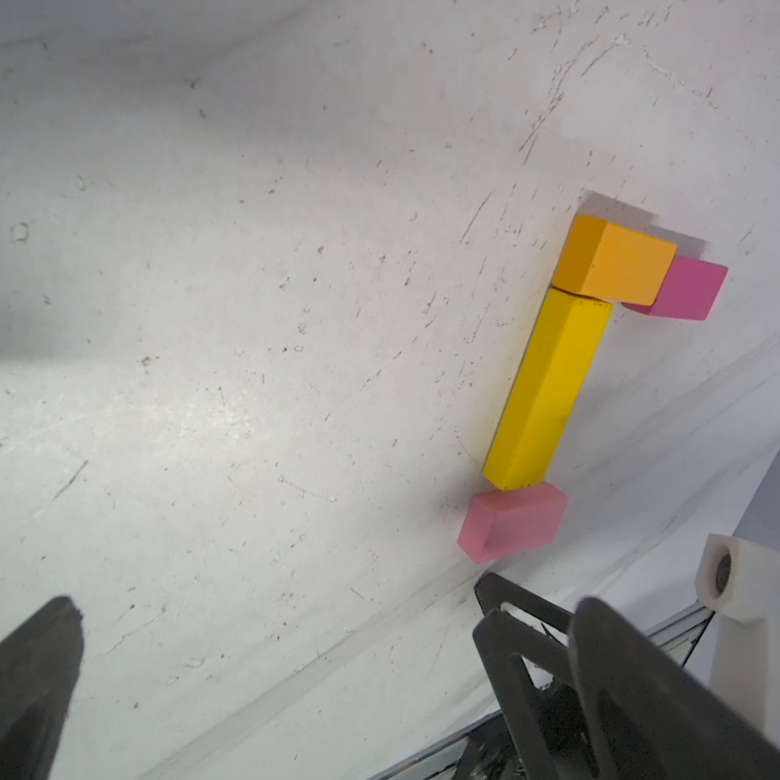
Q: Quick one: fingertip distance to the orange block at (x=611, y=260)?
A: around 18.3 cm
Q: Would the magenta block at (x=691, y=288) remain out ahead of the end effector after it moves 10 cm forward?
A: yes
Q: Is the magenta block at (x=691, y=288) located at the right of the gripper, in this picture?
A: yes
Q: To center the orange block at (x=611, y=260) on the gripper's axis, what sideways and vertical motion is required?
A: right: 11.8 cm / up: 2.5 cm
